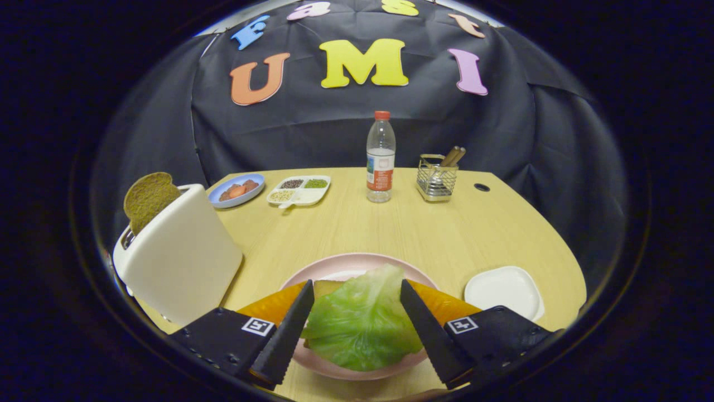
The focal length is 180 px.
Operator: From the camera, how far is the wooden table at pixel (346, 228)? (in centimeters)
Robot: 35.0 cm
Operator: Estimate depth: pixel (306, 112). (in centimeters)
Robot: 63.0 cm
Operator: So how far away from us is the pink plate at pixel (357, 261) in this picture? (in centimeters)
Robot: 24.8 cm
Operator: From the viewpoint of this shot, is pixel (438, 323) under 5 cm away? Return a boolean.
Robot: false
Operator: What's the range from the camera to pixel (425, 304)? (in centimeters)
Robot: 9.6 cm
